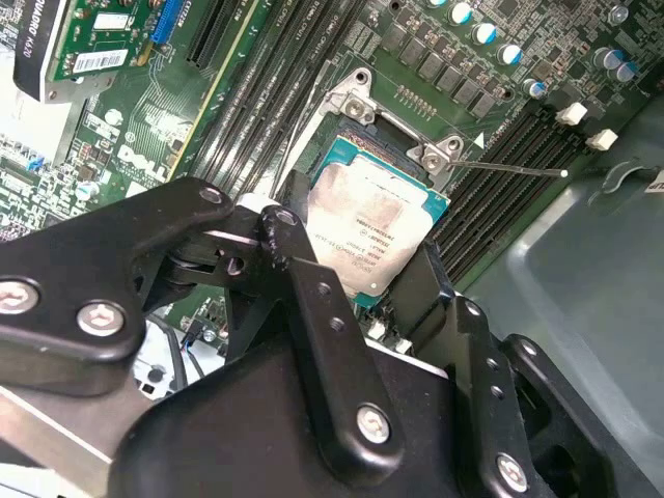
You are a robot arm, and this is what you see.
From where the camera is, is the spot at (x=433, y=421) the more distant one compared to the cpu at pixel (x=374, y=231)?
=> no
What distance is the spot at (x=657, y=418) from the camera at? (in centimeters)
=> approximately 12.5 cm
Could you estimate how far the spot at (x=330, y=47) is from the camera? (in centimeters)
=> approximately 18.6 cm
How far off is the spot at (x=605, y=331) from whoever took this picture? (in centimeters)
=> approximately 15.6 cm
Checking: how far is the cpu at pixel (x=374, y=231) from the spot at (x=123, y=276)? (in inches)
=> approximately 3.6 in
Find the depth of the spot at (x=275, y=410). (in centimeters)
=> approximately 6.5 cm
